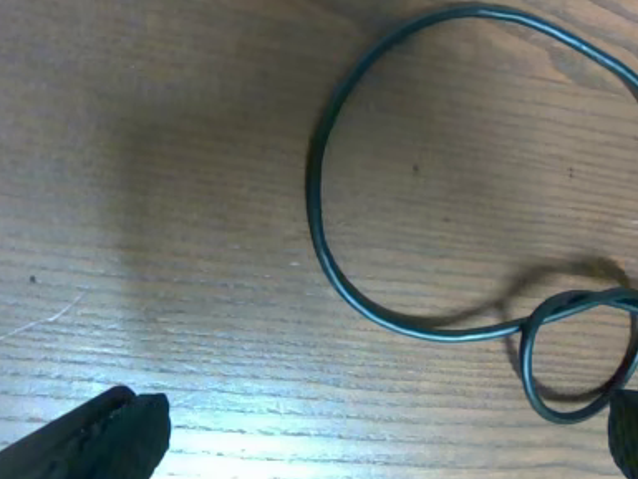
Of pixel (x=135, y=115) and pixel (x=569, y=90), which has the smaller depth?
Pixel (x=135, y=115)
Out of pixel (x=537, y=208) and pixel (x=37, y=53), which one is the farther away?
Pixel (x=537, y=208)
Estimate the distance between the camera and pixel (x=459, y=456).
Around 200 millimeters
i need the depth for pixel (x=242, y=131)
Around 184 millimeters
Estimate the distance between the camera and pixel (x=10, y=333).
Around 172 millimeters
What's the straight distance from pixel (x=242, y=131) over to pixel (x=537, y=208)?
Around 116 millimeters
How much is the distance from pixel (x=135, y=115) to pixel (x=569, y=90)?
Around 163 millimeters
